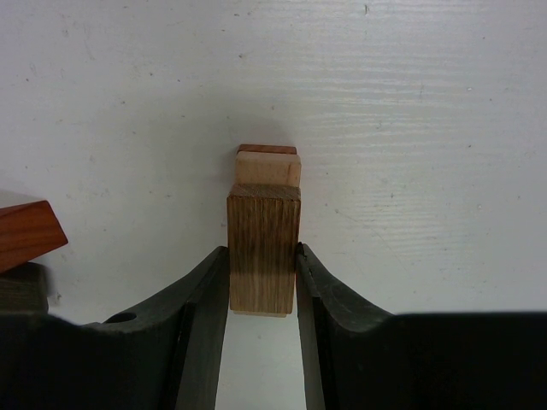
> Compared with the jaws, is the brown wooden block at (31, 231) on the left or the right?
left
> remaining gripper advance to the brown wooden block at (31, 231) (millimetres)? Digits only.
31
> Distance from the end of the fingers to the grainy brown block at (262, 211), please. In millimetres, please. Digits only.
22
